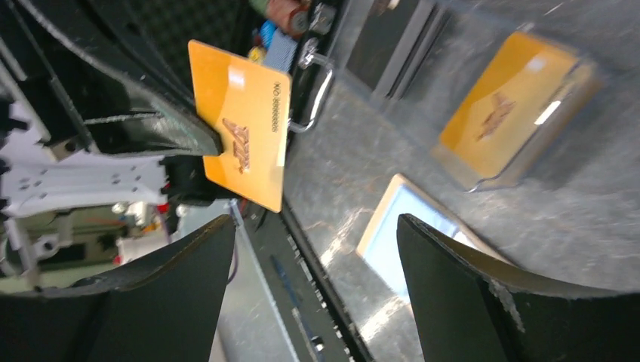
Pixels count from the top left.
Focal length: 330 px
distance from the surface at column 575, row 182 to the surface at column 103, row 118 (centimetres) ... 29
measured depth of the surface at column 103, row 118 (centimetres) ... 18
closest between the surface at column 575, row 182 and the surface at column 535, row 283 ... surface at column 535, row 283
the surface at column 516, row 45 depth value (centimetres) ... 21
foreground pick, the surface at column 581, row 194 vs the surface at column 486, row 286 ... surface at column 486, row 286
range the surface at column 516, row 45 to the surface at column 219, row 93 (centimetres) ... 19
